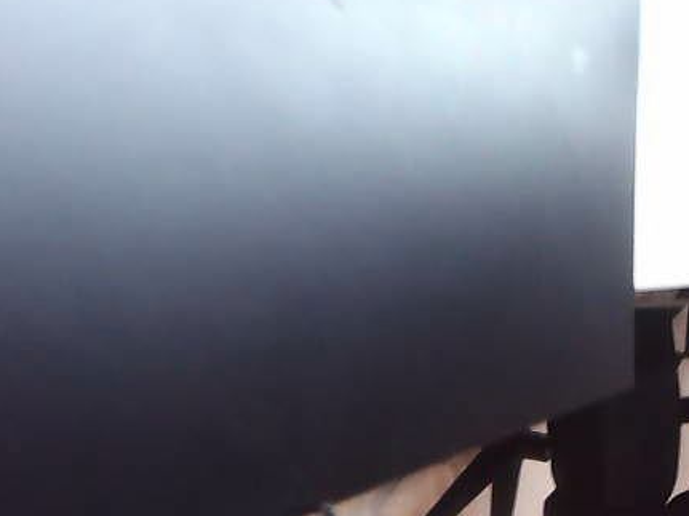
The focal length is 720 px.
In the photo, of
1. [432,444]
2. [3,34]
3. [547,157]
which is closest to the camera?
[3,34]

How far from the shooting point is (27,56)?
0.08 metres

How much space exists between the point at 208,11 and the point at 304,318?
0.05 meters

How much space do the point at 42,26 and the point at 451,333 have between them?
103mm

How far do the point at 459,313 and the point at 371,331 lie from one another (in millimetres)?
32

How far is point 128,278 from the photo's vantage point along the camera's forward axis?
0.09m

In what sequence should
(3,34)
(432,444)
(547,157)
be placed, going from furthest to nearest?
(547,157)
(432,444)
(3,34)

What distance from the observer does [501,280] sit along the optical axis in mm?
175

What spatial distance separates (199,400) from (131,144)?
0.04m

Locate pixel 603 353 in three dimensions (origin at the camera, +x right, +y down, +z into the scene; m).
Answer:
(0.079, 0.029, 0.224)

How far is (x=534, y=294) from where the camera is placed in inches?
7.43

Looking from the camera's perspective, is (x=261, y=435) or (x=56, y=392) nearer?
(x=56, y=392)

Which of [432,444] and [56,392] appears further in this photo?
[432,444]

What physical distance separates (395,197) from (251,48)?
0.04 meters

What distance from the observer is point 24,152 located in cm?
8.3

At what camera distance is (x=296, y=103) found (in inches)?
4.65

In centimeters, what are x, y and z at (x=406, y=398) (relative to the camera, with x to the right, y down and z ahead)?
(1.2, 2.8, 14.3)

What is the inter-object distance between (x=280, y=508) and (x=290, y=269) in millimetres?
38

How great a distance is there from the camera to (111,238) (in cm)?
9.2

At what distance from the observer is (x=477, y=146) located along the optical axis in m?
0.17

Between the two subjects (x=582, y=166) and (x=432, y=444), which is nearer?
(x=432, y=444)

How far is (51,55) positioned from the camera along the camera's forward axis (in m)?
0.09

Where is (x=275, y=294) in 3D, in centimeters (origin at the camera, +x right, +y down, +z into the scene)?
(-1.1, 0.6, 11.5)
